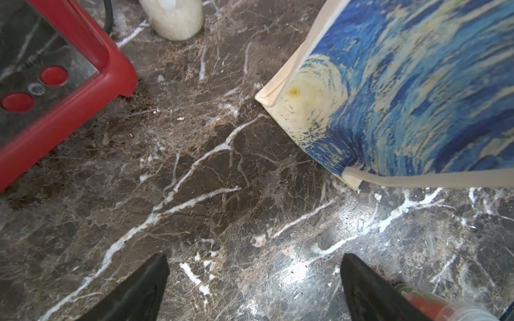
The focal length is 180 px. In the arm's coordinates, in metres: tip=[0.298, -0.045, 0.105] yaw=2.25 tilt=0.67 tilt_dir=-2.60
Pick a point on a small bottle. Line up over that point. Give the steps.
Small bottle: at (175, 17)
Going straight down, the gripper lands at: (245, 229)
Offset right in the picture ~ -0.076 m
Offset up in the picture ~ 0.203 m
Picture right, in the arm's axes = (cos(yaw), sin(yaw)) = (cos(2.25), sin(2.25)) = (-0.628, 0.778)
Picture up, in the arm's axes = (-sin(yaw), cos(yaw)) = (-0.778, -0.628)
Move = offset right * picture right + offset up * picture up = -0.076 * (-0.628, 0.778) + 0.203 * (-0.778, -0.628) = (-0.110, -0.187) m
New position = tip + move = (0.298, -0.045) + (-0.110, -0.187) = (0.188, -0.232) m
Distance to move = sqrt((-0.110)**2 + (-0.187)**2) = 0.217 m
Already lined up (within 0.02 m)? 0.217 >= 0.02, so no
